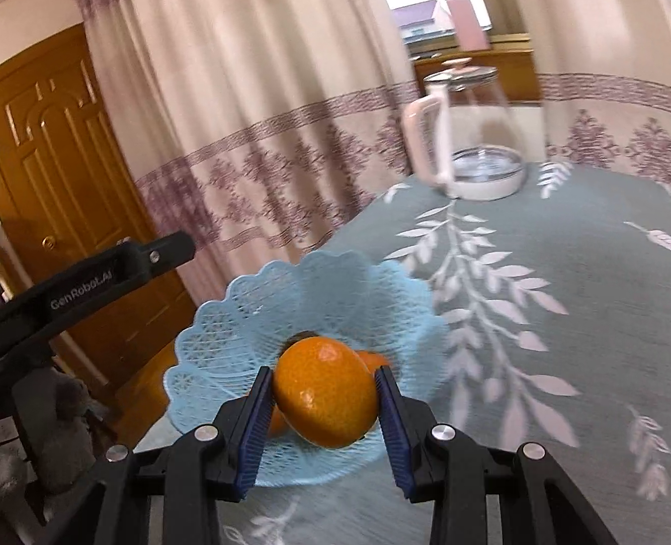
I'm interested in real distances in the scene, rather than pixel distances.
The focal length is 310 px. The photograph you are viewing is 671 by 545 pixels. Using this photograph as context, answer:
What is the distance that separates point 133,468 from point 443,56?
74.3cm

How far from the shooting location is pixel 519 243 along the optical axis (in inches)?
12.07

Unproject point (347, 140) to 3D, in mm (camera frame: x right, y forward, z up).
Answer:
(30, 702, 320)

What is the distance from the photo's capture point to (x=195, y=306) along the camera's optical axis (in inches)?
70.31

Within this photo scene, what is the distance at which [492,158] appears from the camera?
42.7 centimetres

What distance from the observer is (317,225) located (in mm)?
925

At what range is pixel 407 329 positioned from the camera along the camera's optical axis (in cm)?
23.8

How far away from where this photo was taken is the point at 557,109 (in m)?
0.380

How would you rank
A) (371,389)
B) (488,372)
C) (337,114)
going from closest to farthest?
(371,389) < (488,372) < (337,114)

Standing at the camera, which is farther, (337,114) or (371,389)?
(337,114)

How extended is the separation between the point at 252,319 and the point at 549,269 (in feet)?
0.997

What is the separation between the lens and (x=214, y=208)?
118.3cm

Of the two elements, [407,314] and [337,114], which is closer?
[407,314]

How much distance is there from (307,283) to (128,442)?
1483 mm

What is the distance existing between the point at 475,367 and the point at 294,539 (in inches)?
7.09

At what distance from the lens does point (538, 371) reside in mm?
187

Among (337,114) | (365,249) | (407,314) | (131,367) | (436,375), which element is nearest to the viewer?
(436,375)

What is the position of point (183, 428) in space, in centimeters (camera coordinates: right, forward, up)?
(-10.2, 17.1, -10.4)

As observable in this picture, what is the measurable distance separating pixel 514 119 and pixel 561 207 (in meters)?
0.292

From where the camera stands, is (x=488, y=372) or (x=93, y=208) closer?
(x=488, y=372)

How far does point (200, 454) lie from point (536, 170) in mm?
572

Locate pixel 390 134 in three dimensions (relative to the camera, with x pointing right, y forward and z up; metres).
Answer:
(0.121, 0.624, 0.303)

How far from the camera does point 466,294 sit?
0.910ft
